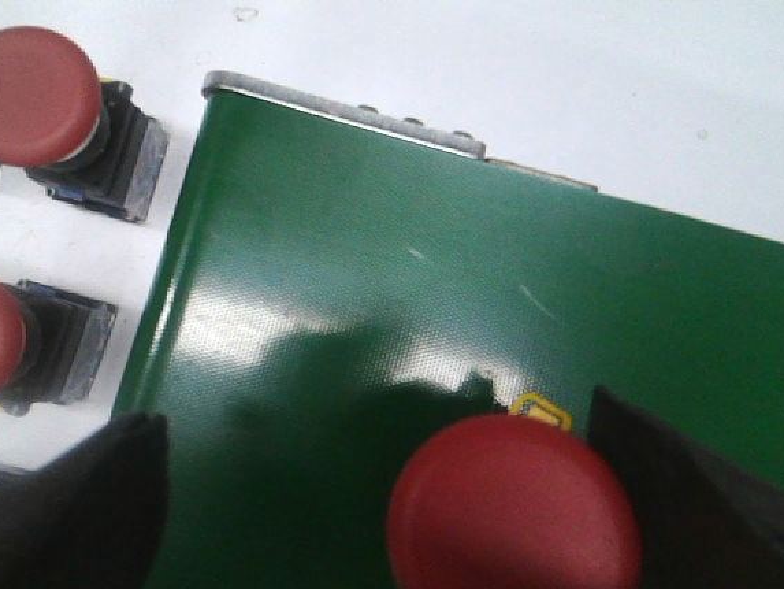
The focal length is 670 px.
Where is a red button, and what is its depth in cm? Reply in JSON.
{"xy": [26, 88], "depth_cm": 18.0}
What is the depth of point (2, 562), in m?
0.07
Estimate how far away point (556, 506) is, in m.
0.10
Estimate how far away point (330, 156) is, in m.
0.18
